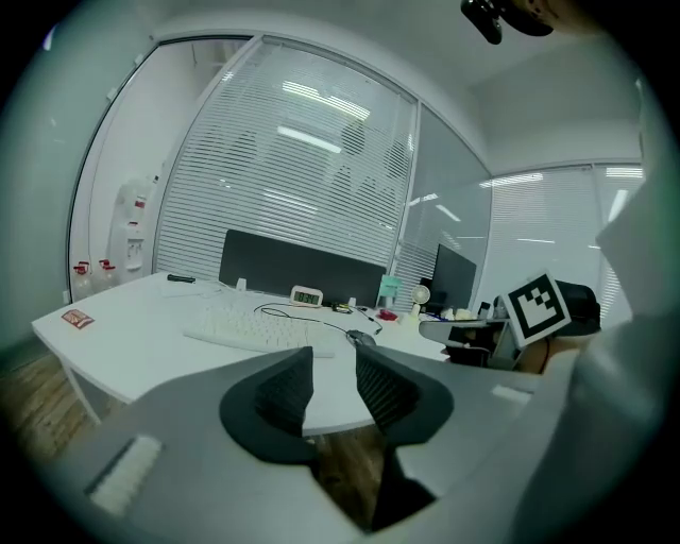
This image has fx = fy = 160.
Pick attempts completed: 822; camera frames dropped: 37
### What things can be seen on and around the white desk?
There is a keyboard, a mouse, a digital clock, monitors, a small fan, a red packet and some bottles with red tops.

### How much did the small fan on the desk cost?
Can't tell from the photo.

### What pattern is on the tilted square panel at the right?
It has a blocky black and white pattern, like a square marker code.

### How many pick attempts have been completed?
822 pick attempts

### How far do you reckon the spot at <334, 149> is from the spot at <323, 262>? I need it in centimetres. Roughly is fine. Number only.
62

